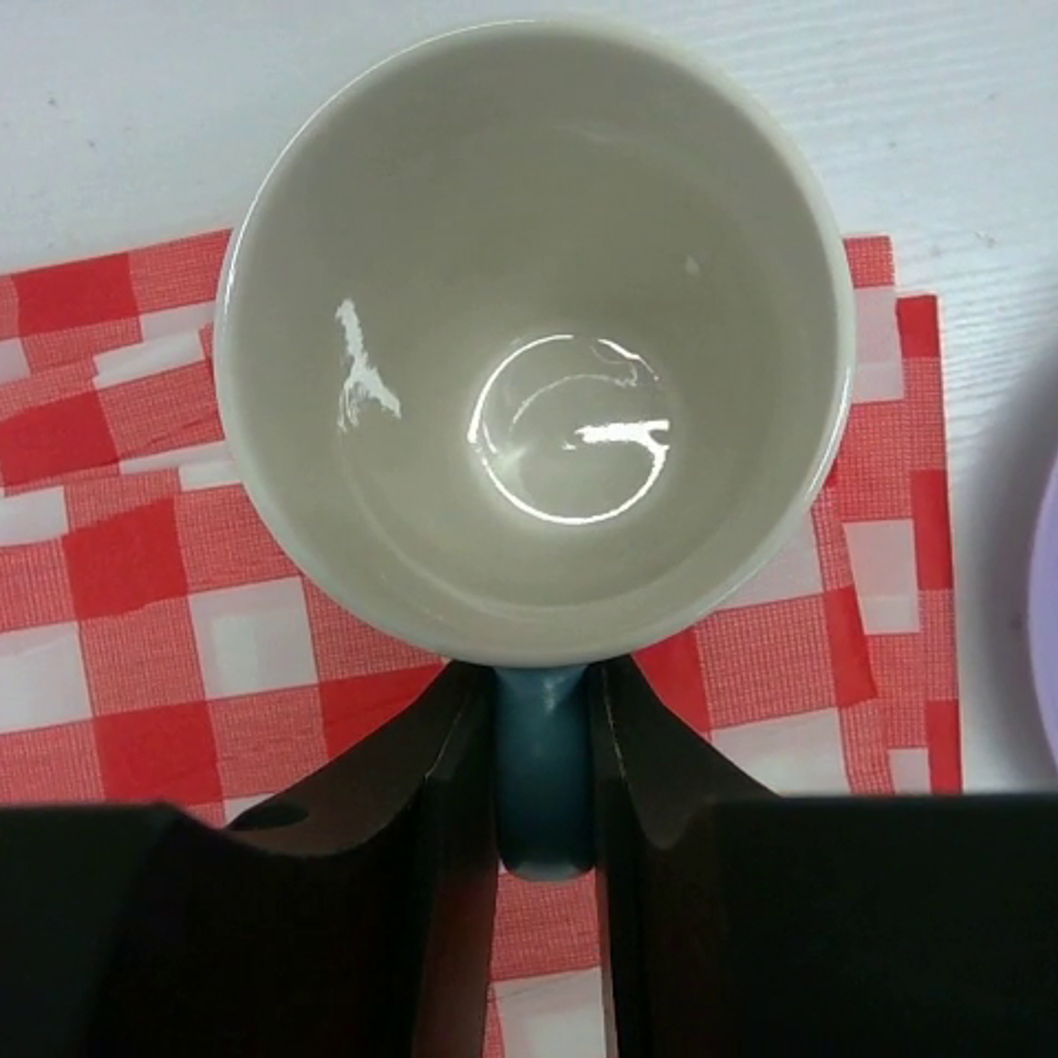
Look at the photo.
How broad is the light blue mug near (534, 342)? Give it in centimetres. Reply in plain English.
The breadth of the light blue mug near (534, 342) is about 7.9 centimetres.

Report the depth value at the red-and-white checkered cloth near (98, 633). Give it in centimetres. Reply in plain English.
Measured from the camera, the red-and-white checkered cloth near (98, 633) is 22.8 centimetres away.

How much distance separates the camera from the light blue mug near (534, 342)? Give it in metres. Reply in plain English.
Looking through the camera, the light blue mug near (534, 342) is about 0.152 metres away.

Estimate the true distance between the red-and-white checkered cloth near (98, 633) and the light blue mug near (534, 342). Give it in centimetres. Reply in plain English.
The segment joining the red-and-white checkered cloth near (98, 633) and the light blue mug near (534, 342) has a length of 15.3 centimetres.

